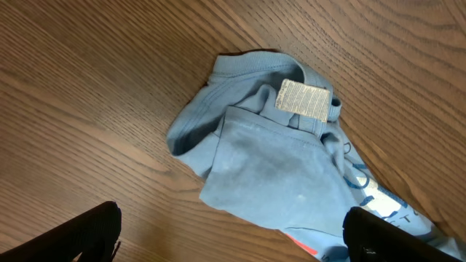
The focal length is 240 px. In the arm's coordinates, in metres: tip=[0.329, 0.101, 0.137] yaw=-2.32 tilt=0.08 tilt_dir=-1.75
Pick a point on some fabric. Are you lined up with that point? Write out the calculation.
Fabric: pixel (277, 162)
Where the gripper would land: (223, 108)
Offset right in the image ≈ 0.050 m
Offset up in the image ≈ -0.046 m
Image right, in the arm's axes = (cos(yaw), sin(yaw)) = (cos(-2.32), sin(-2.32)) = (-0.681, -0.732)
Image up, in the arm's axes = (-sin(yaw), cos(yaw)) = (0.732, -0.681)
Move = offset right * image right + offset up * image up = 0.050 * (-0.681, -0.732) + (-0.046) * (0.732, -0.681) = (-0.068, -0.005) m
Target = tip + move = (0.329, 0.101) + (-0.068, -0.005) = (0.261, 0.096) m
Length of the move = sqrt((-0.068)^2 + (-0.005)^2) = 0.068 m
Lined up (within 0.02 m)? 0.068 >= 0.02, so no
